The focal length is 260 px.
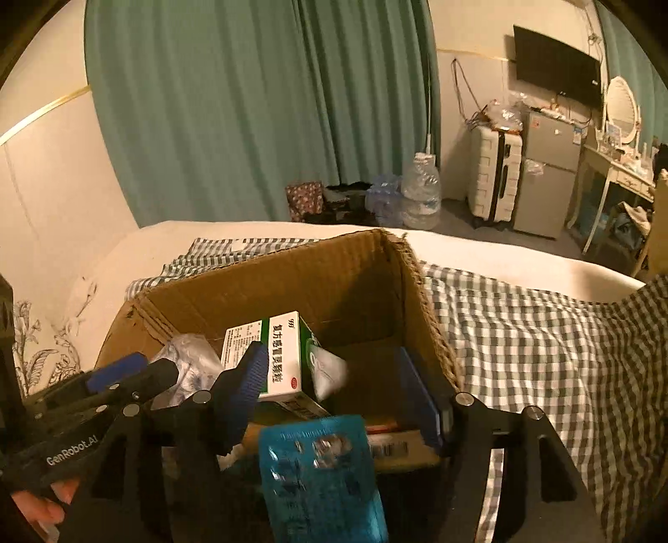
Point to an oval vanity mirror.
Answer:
(622, 109)

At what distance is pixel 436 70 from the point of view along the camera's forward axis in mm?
1182

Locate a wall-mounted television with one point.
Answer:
(557, 65)

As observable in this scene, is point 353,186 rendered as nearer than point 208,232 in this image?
No

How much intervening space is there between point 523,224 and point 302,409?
173.2 cm

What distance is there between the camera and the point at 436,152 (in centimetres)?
159.7

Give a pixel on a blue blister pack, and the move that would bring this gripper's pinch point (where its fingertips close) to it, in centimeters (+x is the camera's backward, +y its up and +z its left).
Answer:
(322, 476), offset (1.9, -7.0, 0.7)

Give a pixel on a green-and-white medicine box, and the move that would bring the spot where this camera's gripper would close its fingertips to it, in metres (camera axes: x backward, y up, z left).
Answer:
[276, 355], offset (-0.066, -0.023, 0.047)

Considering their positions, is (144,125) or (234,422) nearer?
(234,422)

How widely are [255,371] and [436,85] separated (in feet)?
6.32

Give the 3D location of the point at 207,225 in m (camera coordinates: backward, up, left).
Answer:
(-0.574, 0.135, 0.312)

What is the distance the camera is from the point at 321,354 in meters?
0.21

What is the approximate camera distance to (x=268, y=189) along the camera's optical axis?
4.325 ft

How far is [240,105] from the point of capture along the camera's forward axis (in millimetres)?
979

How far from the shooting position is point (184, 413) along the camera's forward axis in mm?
63

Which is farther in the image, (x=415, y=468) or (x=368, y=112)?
(x=368, y=112)

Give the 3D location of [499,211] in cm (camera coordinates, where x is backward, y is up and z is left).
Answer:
(-132.0, 42.5, -103.2)

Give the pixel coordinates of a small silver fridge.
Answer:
(547, 176)

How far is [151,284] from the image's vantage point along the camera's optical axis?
0.34 meters

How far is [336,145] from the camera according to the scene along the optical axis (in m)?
1.86

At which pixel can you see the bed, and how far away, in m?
(292, 238), 0.447 m

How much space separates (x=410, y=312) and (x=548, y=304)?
23.7 centimetres

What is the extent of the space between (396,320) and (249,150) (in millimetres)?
1233
